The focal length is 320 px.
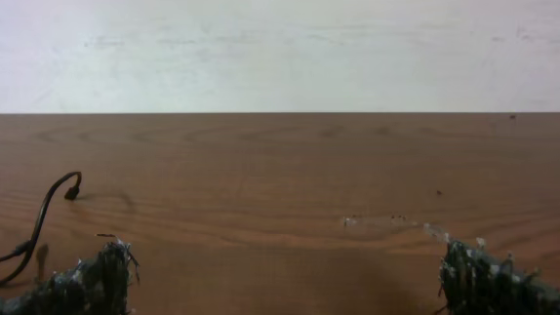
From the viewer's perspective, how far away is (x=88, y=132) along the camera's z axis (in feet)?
1.887

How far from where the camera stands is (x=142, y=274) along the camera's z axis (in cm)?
29.7

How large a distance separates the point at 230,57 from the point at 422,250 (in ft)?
1.413

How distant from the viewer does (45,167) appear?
1.564 ft

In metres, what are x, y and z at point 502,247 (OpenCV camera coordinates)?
(0.213, 0.086, 0.300)

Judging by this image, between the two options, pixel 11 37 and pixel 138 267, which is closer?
pixel 138 267

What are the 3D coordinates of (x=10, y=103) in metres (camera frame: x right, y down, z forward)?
(-0.578, -0.115, 0.669)

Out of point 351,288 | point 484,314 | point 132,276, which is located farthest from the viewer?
point 132,276

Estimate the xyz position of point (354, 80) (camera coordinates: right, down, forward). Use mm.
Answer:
(129, -133, 547)

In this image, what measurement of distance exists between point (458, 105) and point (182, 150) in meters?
0.472

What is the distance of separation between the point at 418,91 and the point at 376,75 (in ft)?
0.256

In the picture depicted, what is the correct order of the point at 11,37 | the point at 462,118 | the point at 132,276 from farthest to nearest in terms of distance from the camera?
the point at 11,37 → the point at 462,118 → the point at 132,276

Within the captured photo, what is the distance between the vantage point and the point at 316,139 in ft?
1.650

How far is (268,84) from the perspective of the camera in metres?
0.572

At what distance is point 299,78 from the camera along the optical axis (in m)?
0.559

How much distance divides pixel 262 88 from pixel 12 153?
0.436m

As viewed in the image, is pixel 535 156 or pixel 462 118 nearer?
pixel 535 156

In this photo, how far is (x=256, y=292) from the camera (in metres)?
0.273

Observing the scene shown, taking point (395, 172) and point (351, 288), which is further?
point (395, 172)

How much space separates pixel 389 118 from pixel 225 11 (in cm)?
33.2

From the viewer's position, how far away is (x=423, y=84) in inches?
21.12

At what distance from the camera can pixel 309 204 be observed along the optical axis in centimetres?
37.0

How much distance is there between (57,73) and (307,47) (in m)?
0.496
